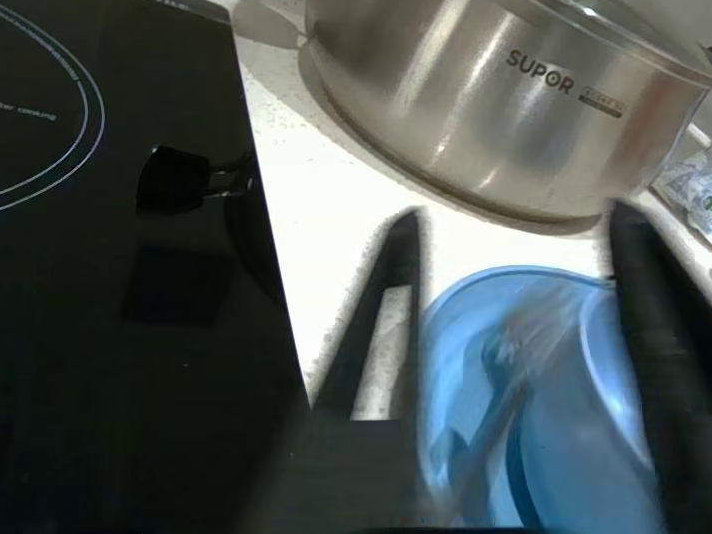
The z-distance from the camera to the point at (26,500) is 0.159 m.
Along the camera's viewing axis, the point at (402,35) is 0.336 m out.
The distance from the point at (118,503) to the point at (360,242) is 0.159 m.
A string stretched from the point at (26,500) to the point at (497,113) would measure 0.264 m.
